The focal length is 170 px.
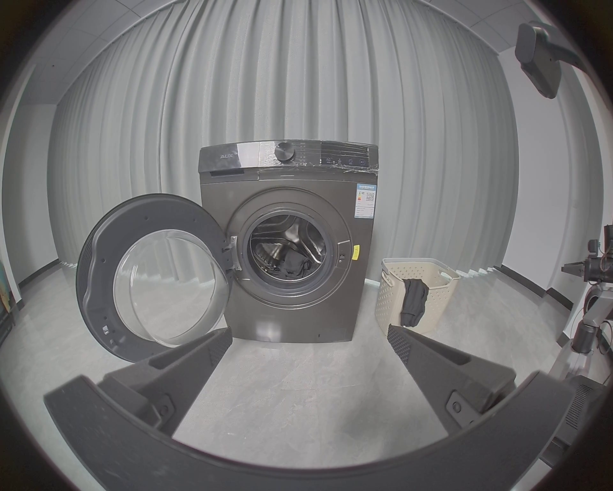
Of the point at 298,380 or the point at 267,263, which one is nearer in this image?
the point at 298,380

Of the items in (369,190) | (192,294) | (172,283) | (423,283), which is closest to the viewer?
(172,283)

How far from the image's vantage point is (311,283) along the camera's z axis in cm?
61.4

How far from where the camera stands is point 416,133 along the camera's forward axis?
2.882 feet

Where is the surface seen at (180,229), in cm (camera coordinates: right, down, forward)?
(-32.0, -3.9, 36.2)

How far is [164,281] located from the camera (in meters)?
0.341

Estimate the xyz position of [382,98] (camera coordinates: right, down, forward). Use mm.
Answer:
(514, -986, 828)

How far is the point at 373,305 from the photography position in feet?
3.276

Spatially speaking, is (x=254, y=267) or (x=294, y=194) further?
(x=254, y=267)

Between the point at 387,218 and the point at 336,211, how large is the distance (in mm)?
747

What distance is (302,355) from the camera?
2.188 feet

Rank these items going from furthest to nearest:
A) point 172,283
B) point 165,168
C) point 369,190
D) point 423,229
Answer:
point 423,229 → point 165,168 → point 369,190 → point 172,283

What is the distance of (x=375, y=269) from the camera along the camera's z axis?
124.0cm

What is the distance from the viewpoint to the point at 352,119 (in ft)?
2.944

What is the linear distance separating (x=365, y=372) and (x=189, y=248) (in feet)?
2.611

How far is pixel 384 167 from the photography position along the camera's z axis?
1.005 m

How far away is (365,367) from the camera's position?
1.960 ft

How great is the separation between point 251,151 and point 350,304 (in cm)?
66.1

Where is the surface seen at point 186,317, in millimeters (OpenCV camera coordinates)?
(-353, 215, 402)

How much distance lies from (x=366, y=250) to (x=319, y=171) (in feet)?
1.009

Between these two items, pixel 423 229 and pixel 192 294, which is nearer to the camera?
pixel 192 294

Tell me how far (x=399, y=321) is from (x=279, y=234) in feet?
2.428

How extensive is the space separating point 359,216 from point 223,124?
3.418 ft
